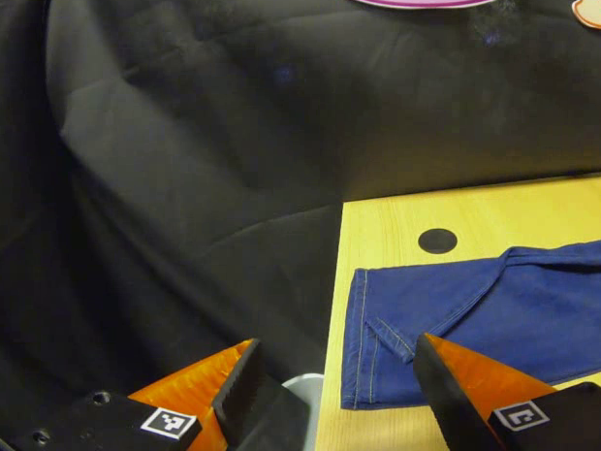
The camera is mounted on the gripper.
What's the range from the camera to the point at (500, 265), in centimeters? About 27.6 cm from the camera.
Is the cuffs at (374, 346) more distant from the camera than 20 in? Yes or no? No.
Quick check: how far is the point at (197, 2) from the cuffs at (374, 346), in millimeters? About 490 mm.
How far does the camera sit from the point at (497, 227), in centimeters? Looks like 36.2 cm.
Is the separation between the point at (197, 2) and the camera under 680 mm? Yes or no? Yes.
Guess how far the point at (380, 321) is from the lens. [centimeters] Depth: 29.0 cm.
